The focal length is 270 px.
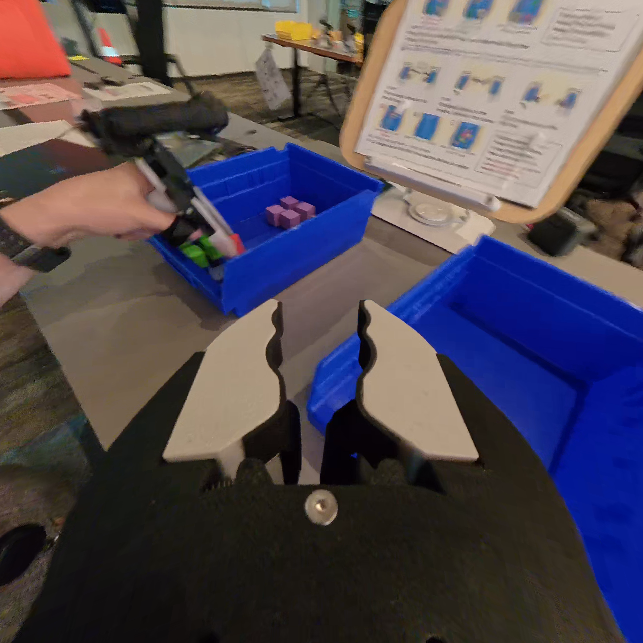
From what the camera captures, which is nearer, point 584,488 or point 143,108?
point 584,488

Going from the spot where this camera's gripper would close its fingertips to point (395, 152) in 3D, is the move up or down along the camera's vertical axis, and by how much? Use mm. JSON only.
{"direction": "up", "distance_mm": 260}

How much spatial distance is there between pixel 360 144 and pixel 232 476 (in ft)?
1.69

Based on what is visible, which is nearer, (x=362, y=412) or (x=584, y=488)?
(x=362, y=412)

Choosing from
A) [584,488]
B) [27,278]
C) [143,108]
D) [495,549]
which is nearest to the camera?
[495,549]

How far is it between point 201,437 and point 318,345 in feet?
0.89

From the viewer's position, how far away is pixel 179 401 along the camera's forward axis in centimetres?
7.5

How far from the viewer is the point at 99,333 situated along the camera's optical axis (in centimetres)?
32.6

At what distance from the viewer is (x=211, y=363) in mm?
88

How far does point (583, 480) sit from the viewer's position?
0.745 ft

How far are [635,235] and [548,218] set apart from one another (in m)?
2.45

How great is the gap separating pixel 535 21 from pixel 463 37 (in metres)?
0.08

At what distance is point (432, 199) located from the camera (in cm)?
58.6

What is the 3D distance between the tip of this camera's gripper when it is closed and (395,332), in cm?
5.1

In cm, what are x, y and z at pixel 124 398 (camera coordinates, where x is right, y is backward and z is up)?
(-20.3, -27.7, -7.9)

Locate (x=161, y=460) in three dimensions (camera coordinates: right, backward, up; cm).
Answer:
(-3.6, -6.1, -3.1)

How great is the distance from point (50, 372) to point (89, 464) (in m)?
1.03

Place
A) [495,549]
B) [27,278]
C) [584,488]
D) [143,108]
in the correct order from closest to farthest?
[495,549]
[584,488]
[143,108]
[27,278]

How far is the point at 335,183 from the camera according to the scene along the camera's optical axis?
459mm

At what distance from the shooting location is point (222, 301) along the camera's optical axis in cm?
30.6

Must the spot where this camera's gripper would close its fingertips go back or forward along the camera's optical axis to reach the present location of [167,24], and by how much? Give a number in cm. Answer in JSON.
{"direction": "forward", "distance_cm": 350.8}

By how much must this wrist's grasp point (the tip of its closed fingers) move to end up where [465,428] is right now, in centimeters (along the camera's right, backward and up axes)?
(3.7, 7.6, -3.6)

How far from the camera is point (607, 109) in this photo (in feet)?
1.05

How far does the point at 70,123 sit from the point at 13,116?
7.83 inches

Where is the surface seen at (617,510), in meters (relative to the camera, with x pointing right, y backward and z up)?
(0.204, -0.186, -0.131)

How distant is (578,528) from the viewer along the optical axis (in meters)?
0.20

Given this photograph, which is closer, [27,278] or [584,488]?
[584,488]
